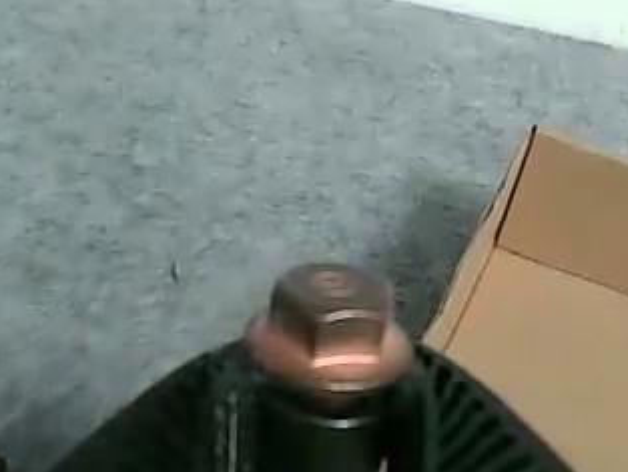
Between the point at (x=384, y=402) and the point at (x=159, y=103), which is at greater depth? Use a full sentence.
Of the point at (x=384, y=402) and the point at (x=159, y=103), the more remote from the camera is the point at (x=159, y=103).

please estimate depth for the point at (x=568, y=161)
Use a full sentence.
Along the camera's viewing axis, the point at (x=568, y=161) is 27.9 cm out.

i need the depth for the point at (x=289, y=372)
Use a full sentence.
The camera's distance to the point at (x=289, y=372) comes out to 11.1 cm.

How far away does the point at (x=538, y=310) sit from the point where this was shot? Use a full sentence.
Along the camera's viewing axis, the point at (x=538, y=310) is 29.5 cm out.

